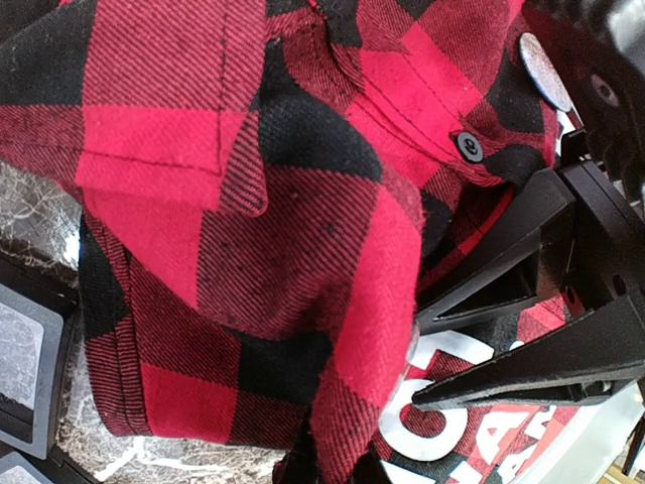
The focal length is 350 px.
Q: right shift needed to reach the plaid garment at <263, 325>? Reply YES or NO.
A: NO
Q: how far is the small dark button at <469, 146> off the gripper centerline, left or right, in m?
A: Close to 0.05 m to the right.
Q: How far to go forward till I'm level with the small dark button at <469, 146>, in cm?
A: 5 cm from the fingertips.
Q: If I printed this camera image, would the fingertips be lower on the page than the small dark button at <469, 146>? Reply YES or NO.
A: YES.
